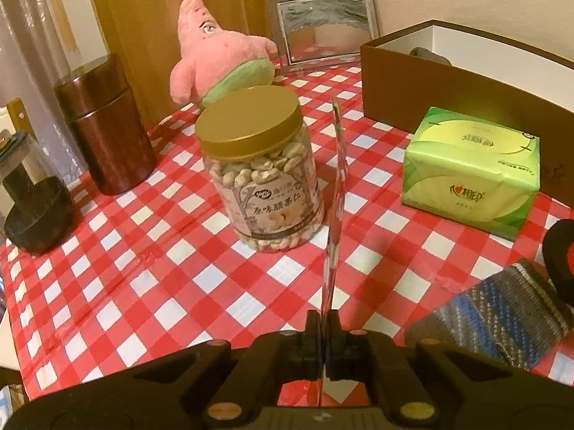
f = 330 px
Suppose you stand behind the camera facing the same way. Which shoulder, right or left, is the green tissue pack farther from? -> left
A guess about which side of the green tissue pack the brown canister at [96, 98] is on turned out correct. Which side was guessed, right or left? -> left
Which side of the frame, right or left, holds the brown canister? -> left
If pixels are streamed from the bottom row upward, does the brown canister arrive after the green tissue pack? -> yes
